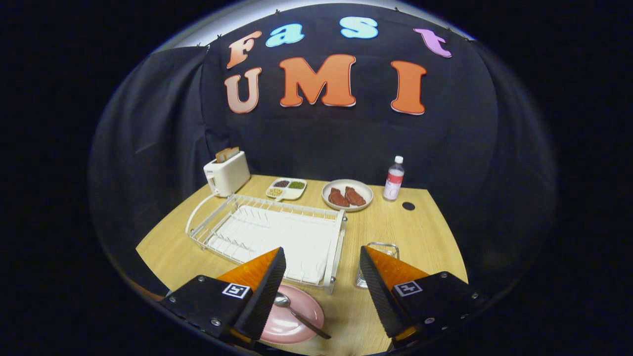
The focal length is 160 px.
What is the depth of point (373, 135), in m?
0.63
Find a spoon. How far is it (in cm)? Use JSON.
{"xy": [282, 300], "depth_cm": 24.1}
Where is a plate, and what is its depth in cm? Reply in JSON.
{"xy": [339, 183], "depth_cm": 68.4}
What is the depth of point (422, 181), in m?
0.68
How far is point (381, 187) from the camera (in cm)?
68.0
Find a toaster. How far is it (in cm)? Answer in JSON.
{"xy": [227, 174], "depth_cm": 57.5}
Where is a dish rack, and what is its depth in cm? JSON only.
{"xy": [253, 225], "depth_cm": 45.9}
